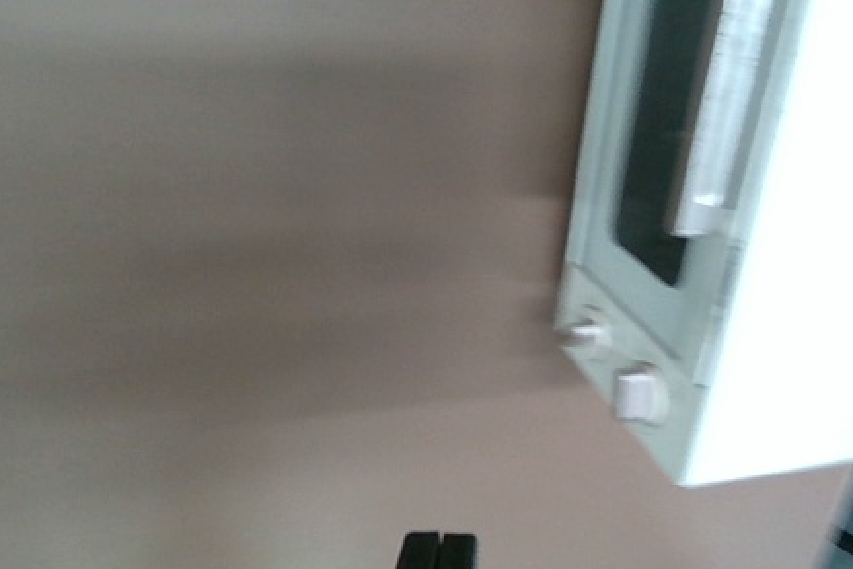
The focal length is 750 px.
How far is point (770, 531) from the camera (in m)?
0.804
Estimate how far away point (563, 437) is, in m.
0.641
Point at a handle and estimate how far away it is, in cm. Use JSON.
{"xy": [735, 39], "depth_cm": 31.4}
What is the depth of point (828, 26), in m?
0.307
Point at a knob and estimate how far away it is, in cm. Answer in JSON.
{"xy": [639, 396], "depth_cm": 42.8}
